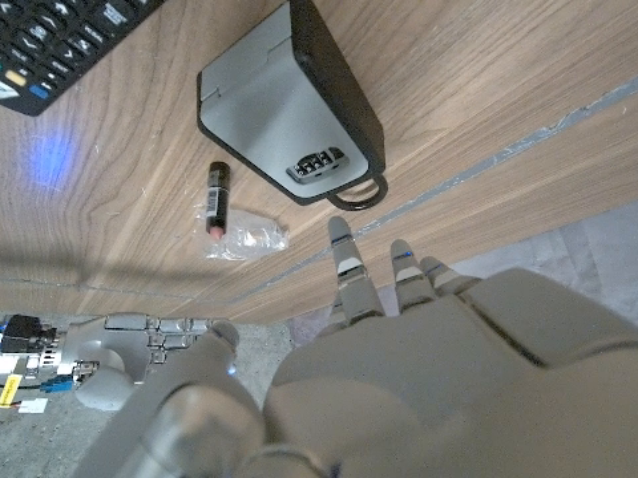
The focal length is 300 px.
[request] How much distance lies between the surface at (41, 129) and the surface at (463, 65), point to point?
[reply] Between the surface at (41, 129) and the surface at (463, 65), the distance is 308 mm.
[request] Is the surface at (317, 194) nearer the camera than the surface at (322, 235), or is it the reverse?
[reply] Between the surface at (317, 194) and the surface at (322, 235), the lens is nearest to the surface at (317, 194).
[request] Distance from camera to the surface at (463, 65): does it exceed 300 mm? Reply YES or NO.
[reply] NO.
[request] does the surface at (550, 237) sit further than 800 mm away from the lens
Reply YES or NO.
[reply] NO.
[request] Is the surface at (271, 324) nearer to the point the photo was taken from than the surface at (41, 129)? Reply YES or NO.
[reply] NO.
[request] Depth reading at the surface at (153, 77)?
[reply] In this image, the depth of the surface at (153, 77) is roughly 197 mm.
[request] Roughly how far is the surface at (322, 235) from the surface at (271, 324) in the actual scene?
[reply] The surface at (271, 324) lies at a distance from the surface at (322, 235) of about 640 mm.
